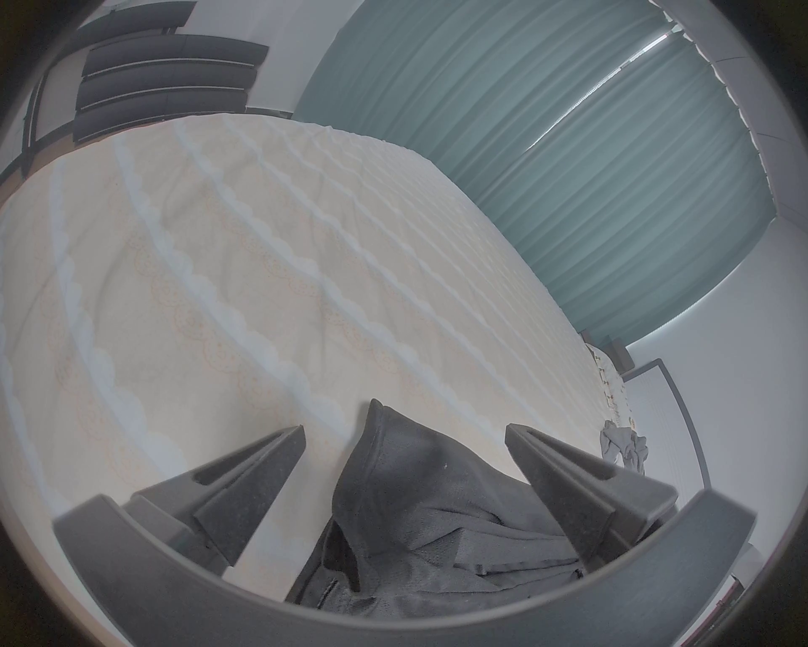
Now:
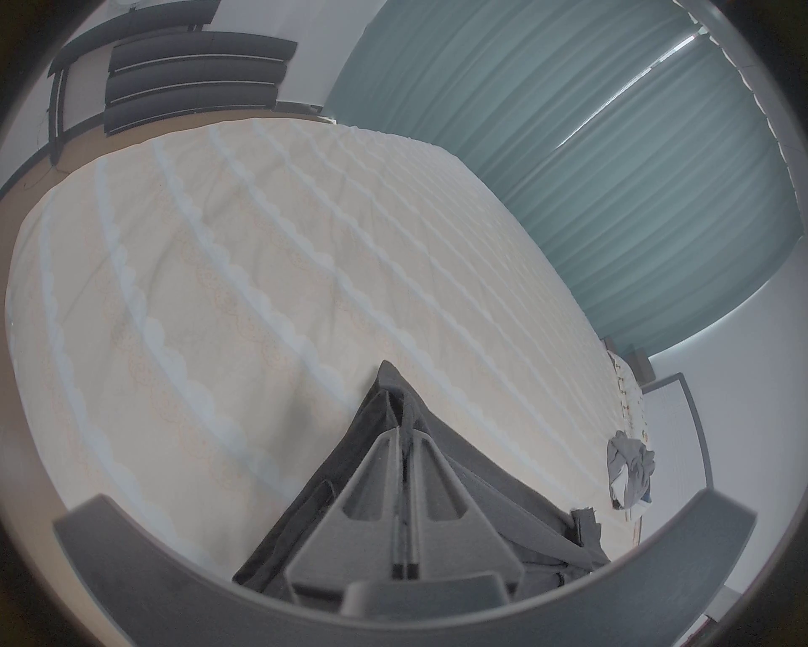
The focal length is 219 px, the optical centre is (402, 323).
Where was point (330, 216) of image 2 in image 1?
[310, 217]
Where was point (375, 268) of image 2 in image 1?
[364, 274]
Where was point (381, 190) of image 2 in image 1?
[362, 190]
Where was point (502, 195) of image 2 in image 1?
[475, 198]
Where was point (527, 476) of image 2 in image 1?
hidden
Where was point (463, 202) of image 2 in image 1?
[442, 205]
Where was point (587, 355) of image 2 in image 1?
[570, 350]
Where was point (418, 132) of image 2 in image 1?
[390, 137]
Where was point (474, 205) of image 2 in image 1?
[452, 208]
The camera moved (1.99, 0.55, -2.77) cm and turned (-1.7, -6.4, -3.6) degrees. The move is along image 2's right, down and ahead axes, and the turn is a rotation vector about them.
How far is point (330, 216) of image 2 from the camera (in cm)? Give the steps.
Same point in image 1: (310, 217)
Lens distortion: too large to triangulate
Depth by eye ~ 23.6 cm
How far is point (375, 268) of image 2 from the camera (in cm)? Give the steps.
Same point in image 1: (364, 274)
Lens distortion: small
With the camera's turn undone = (364, 274) rotated by (1.7, 6.4, 3.6) degrees = (392, 266)
Parallax in x = 392 - 375 = 17 px
Pixels from centre = 392 - 402 = -10 px
Depth = (focal length * move right - pixels from centre * move ahead) / parallax = (219 * 1.99 - (-10) * (-2.77)) / 17 = (435.81 - 27.7) / 17 = 408.11 / 17 = 24.0 cm
